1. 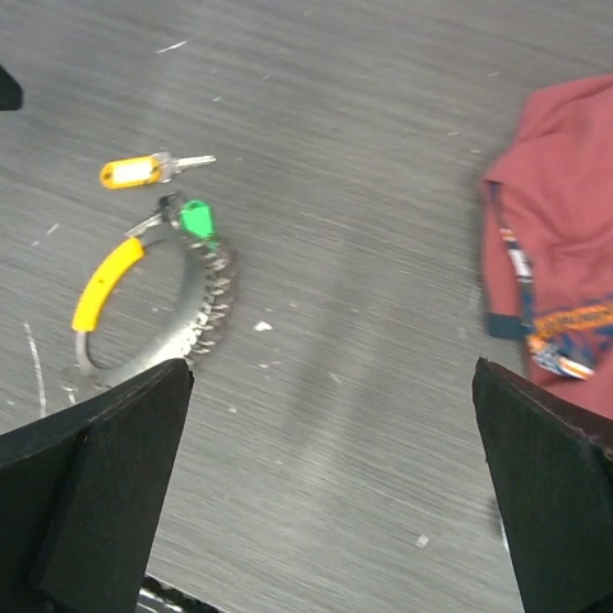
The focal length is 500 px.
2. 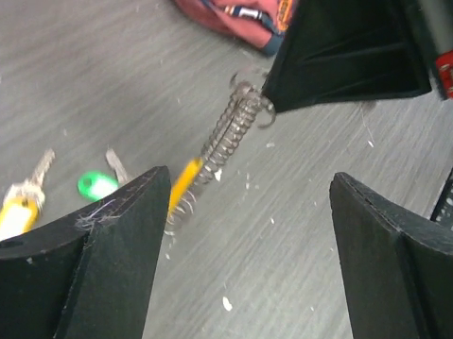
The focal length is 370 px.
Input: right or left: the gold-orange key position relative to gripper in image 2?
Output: Left.
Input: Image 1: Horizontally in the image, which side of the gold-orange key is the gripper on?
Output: Right.
